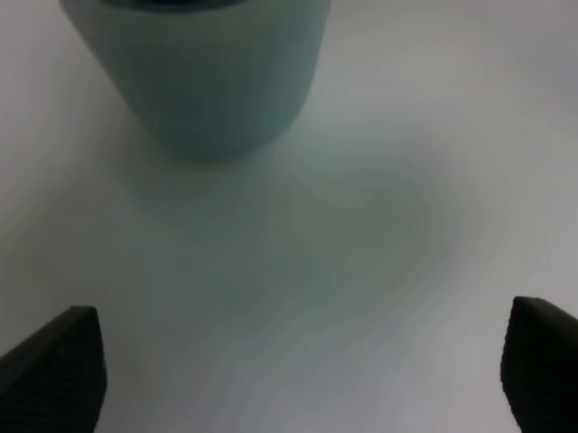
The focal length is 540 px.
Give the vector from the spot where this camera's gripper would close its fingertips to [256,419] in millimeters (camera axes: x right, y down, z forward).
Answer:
(-14, 33, 55)

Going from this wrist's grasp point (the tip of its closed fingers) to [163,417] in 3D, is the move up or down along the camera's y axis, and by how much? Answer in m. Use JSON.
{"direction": "down", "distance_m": 0.032}

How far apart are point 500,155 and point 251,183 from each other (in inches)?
3.56

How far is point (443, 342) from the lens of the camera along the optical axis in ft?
0.60

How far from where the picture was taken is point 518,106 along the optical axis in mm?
202

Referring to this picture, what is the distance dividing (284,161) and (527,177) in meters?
0.09

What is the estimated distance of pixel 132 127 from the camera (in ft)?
0.65

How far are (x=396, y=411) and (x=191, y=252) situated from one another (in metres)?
0.09

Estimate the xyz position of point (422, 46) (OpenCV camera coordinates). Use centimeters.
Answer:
(5.2, -6.6, 20.9)

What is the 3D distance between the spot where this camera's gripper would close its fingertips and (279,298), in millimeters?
64

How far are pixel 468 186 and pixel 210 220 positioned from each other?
92 millimetres

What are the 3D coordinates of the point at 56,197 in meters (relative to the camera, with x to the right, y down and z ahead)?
(-0.080, -0.008, 0.191)

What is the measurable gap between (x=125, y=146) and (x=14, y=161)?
38 millimetres

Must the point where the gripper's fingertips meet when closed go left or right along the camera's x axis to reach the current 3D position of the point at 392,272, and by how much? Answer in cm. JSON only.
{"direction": "right", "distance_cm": 3.1}

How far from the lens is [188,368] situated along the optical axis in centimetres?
17.7

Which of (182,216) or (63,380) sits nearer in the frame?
(63,380)

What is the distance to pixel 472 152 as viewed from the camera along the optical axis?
198 millimetres

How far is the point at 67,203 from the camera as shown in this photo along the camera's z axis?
0.19 metres

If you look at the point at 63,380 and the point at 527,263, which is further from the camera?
the point at 527,263

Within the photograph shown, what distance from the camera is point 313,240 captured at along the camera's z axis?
18.7 cm

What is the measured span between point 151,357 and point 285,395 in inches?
1.78

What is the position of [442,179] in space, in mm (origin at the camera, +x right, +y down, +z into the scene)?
(56, -15, 195)

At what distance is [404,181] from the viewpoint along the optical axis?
0.19 meters

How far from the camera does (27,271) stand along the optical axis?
18.4cm
